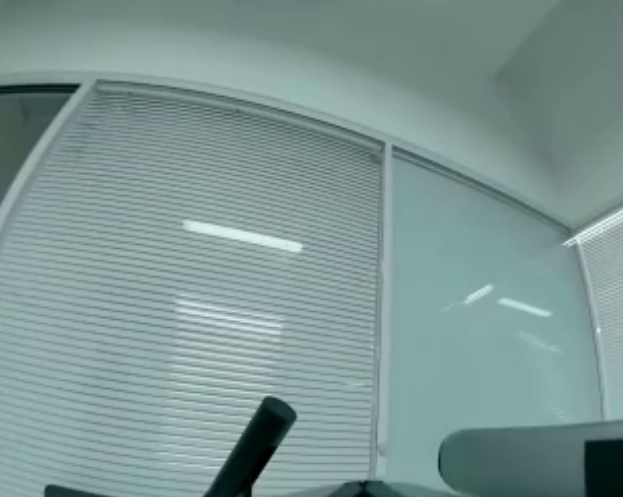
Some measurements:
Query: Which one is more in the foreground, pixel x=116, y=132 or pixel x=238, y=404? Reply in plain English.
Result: Measured from the camera, the closer of pixel x=116, y=132 and pixel x=238, y=404 is pixel x=238, y=404.
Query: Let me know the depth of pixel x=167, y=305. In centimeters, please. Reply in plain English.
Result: Measured from the camera, pixel x=167, y=305 is 80.7 cm away.
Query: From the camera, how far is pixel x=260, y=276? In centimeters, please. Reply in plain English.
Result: Along the camera's viewing axis, pixel x=260, y=276 is 91.1 cm out.
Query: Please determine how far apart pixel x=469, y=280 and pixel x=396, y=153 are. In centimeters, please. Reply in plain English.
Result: The direct distance between pixel x=469, y=280 and pixel x=396, y=153 works out to 63.5 cm.
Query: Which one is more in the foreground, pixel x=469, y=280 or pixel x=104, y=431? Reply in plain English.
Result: Measured from the camera, the closer of pixel x=469, y=280 and pixel x=104, y=431 is pixel x=104, y=431.
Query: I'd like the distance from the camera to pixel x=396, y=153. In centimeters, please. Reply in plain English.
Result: Seen from the camera, pixel x=396, y=153 lies at a depth of 133.5 cm.
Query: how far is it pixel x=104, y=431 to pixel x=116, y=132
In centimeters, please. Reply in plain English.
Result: Pixel x=104, y=431 and pixel x=116, y=132 sit about 97.7 cm from each other.
